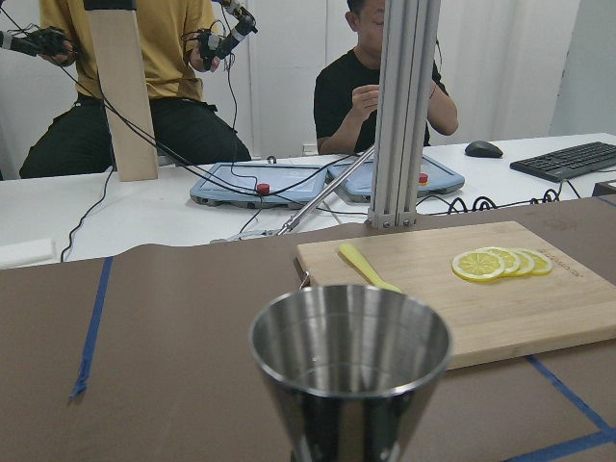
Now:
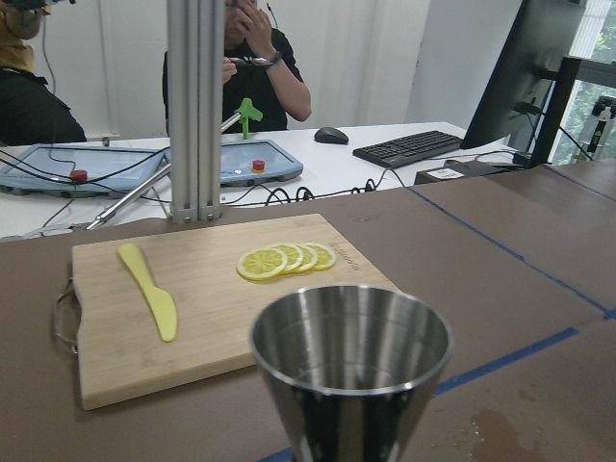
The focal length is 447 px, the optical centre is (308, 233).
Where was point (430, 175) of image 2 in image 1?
[612, 186]
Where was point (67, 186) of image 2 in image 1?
[254, 197]
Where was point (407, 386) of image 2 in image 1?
on the gripper
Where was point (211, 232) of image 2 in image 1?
[413, 236]
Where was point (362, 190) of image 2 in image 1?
[540, 200]
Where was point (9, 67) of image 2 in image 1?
[186, 98]
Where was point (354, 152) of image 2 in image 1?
[512, 165]
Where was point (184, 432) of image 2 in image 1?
[450, 415]
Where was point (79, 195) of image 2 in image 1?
[263, 206]
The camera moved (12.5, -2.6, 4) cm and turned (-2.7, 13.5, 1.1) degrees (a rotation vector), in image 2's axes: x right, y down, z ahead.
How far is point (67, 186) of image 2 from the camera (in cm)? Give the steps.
Match in image 1: (254, 197)
Lens distortion: small
With the camera's turn undone = (254, 197) rotated by (2.7, -13.5, -1.1) degrees = (140, 175)
Shift in x = 140 - 67 = 73 px
Pixels from centre = 140 - 308 = -168 px
Depth = (focal length × move right - pixels from centre × move ahead) / shift = (447 × 12.5 - (-168) × 4) / 73 = (5587.5 - (-672)) / 73 = 6259.5 / 73 = 85.7 cm
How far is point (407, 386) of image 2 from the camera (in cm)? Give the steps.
Match in image 1: it moves with the camera, so can't triangulate
Depth ≈ 9.3 cm
